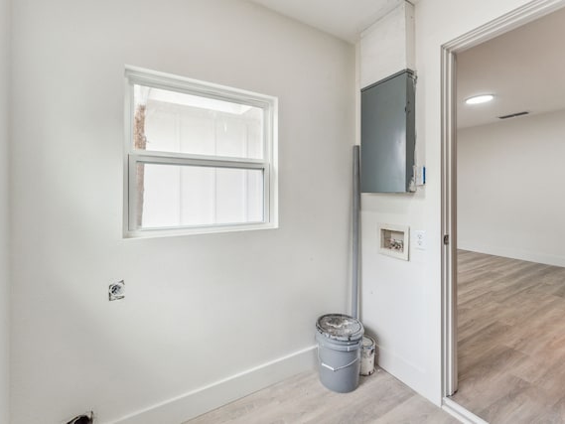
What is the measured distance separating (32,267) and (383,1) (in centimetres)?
249

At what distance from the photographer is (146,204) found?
5.13 feet

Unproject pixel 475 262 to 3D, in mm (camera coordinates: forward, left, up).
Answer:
(4881, -3542, -931)

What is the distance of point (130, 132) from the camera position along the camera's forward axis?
1.50 meters

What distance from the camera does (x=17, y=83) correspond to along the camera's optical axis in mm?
1185

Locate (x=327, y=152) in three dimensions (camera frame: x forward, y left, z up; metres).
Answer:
(2.10, -0.35, 0.47)

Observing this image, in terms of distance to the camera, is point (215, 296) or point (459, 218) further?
point (459, 218)

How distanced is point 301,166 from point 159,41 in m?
1.14

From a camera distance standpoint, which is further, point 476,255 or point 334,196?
point 476,255

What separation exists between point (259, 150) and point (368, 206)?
0.99 metres

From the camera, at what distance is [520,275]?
412 cm

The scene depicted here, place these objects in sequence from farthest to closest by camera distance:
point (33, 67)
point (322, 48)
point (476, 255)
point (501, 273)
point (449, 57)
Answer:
point (476, 255)
point (501, 273)
point (322, 48)
point (449, 57)
point (33, 67)

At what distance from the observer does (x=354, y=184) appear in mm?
2184

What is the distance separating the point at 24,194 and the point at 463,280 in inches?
192

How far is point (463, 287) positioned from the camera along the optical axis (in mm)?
3678

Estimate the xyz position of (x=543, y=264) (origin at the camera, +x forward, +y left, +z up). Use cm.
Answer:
(466, -459, -92)

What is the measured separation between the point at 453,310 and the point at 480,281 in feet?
9.40

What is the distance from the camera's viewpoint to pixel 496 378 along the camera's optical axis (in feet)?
6.25

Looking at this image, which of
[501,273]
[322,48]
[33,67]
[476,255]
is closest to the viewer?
[33,67]

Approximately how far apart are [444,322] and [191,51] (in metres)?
2.27

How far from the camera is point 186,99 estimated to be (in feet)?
5.51

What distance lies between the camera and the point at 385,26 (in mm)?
1863

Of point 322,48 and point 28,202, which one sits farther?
point 322,48
